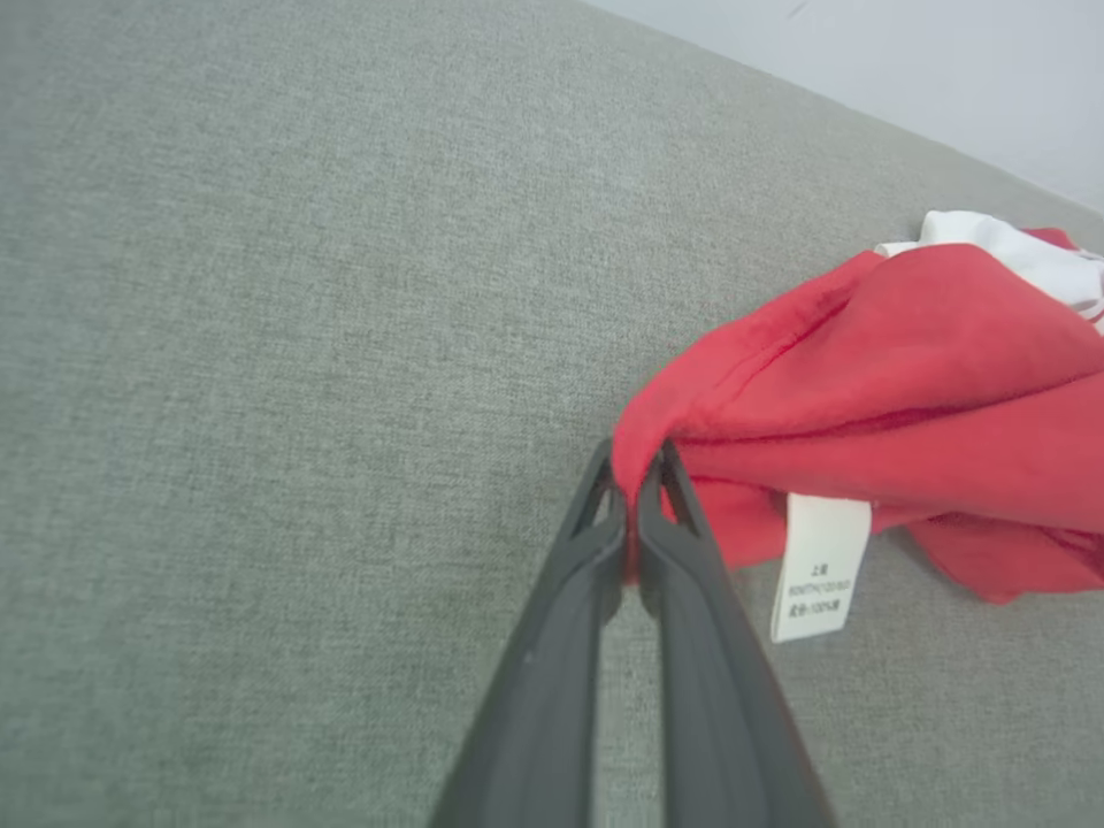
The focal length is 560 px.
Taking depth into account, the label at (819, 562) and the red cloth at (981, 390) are seventy-four millimetres apart.
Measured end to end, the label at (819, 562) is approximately thirty-four millimetres.
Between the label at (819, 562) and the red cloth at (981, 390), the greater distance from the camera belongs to the red cloth.
